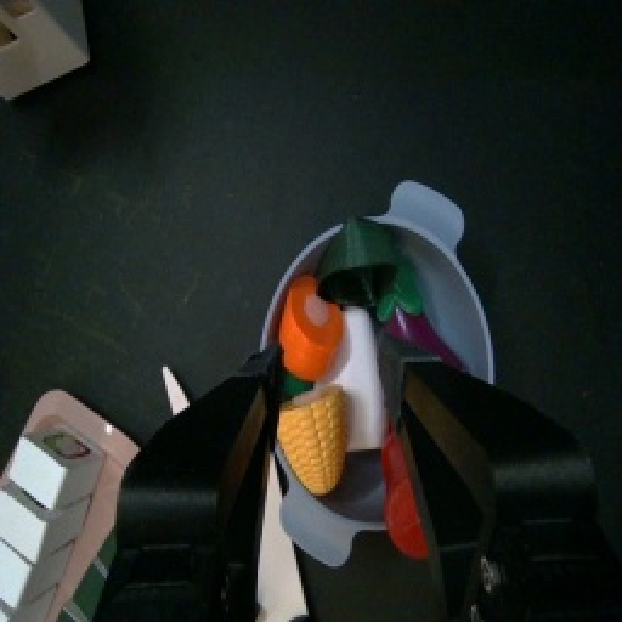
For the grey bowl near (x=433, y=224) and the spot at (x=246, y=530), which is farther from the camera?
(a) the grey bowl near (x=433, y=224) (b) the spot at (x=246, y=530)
(a)
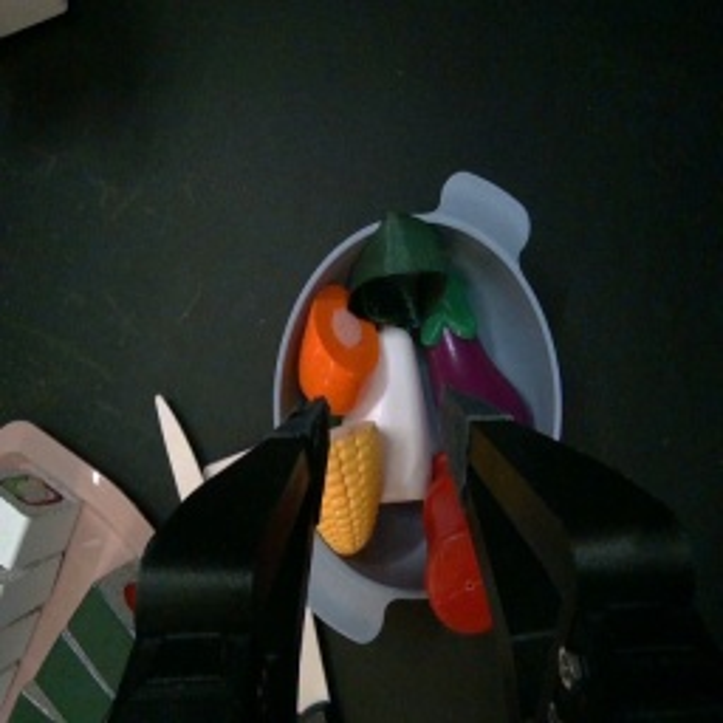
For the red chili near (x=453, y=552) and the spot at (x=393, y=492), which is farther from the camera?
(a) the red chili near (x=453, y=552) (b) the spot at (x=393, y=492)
(b)
